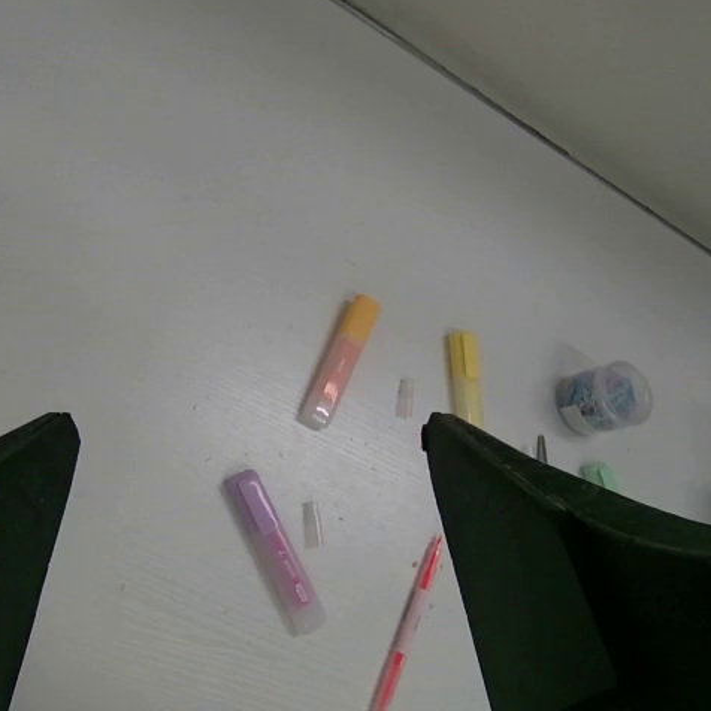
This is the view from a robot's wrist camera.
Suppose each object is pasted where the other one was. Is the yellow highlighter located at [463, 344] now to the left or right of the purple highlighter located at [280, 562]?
left
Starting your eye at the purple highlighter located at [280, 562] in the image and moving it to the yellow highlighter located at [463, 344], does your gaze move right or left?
right
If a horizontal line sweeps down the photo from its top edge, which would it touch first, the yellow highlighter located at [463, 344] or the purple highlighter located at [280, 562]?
the yellow highlighter
